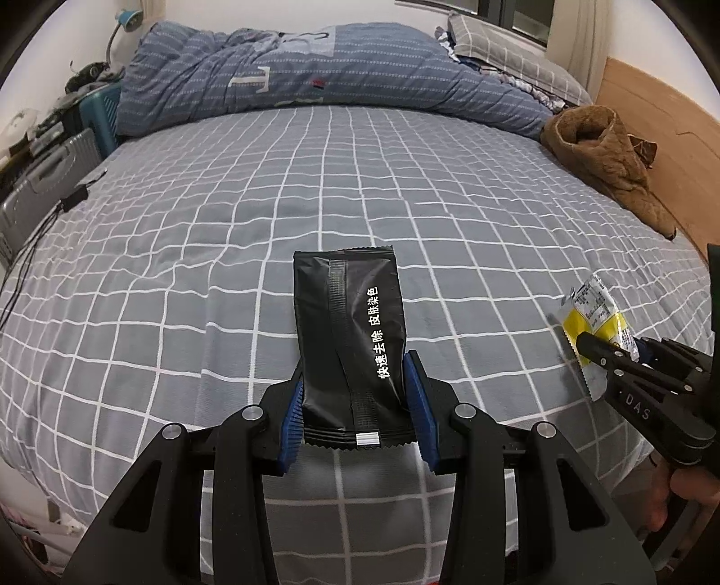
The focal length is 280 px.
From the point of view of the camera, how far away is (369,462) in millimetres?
137

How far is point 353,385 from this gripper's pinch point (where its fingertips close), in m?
0.01

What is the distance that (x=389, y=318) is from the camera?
0.443 ft

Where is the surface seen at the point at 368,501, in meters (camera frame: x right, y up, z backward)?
(0.006, -0.114, -0.123)

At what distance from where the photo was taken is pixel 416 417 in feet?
0.28

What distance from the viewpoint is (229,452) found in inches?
2.25

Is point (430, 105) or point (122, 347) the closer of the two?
point (122, 347)

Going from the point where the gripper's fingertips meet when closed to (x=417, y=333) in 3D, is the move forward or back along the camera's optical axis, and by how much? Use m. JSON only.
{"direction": "forward", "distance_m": 0.070}

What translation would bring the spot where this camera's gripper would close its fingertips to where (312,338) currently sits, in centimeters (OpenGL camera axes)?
(-2.1, 1.5, 0.5)

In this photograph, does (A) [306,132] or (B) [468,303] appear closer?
(B) [468,303]

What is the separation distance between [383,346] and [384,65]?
0.81 m

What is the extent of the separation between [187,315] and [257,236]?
0.11 meters

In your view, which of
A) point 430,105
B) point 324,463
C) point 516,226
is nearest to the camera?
point 324,463

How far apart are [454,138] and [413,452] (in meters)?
0.66

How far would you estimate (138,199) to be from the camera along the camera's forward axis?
314 millimetres

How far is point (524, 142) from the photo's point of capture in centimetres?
65.7

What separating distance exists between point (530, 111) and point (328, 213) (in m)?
0.90

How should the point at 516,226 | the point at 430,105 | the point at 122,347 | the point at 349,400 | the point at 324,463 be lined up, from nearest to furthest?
the point at 349,400 < the point at 324,463 < the point at 122,347 < the point at 516,226 < the point at 430,105

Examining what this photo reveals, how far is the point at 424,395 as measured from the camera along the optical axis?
8.6cm

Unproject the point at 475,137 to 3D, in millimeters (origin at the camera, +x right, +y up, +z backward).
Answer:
(313, 420, -597)

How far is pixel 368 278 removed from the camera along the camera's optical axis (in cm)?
14.7

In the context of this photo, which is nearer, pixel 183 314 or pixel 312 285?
pixel 312 285

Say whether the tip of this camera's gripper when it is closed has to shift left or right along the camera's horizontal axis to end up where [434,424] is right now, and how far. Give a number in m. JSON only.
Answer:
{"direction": "right", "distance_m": 0.023}

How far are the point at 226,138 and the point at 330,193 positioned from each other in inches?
15.35

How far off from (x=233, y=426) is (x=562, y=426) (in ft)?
0.68

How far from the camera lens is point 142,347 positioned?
0.545ft

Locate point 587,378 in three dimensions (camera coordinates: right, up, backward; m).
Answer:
(0.178, -0.064, -0.152)
